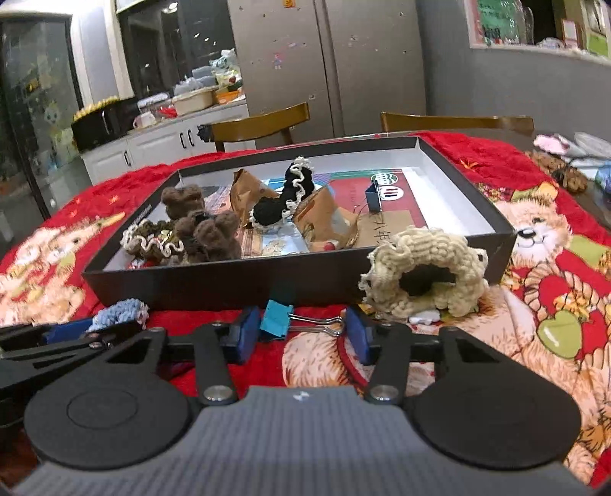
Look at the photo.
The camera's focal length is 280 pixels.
How much distance separates the camera from the blue binder clip at column 276, row 319, in cm? ~16.2 cm
Where along the depth axis is the cream scrunchie at column 424, row 271, counting from the camera, in cm? ~15.1 cm
Seen from the camera, which is farther off, point column 471, row 240 or point column 267, row 435? Point column 471, row 240
